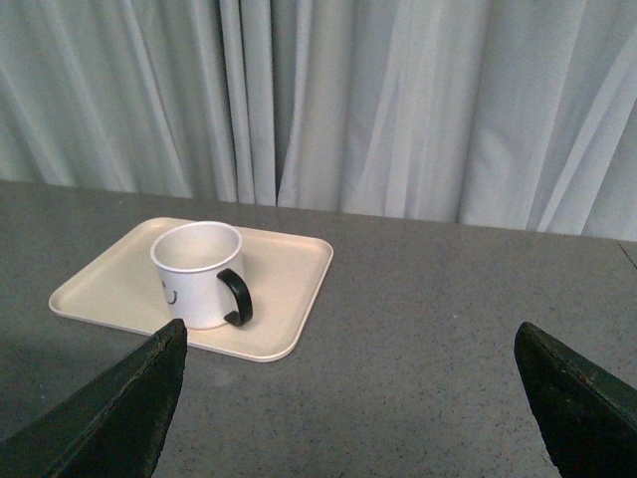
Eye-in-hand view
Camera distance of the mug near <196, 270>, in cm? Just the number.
39.4
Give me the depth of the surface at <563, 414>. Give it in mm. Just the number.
82
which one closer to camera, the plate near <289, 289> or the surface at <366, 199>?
plate near <289, 289>
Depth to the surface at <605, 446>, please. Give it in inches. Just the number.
2.9
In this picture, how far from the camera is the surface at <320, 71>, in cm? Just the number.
56.5
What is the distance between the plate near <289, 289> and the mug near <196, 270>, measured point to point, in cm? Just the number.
14.1
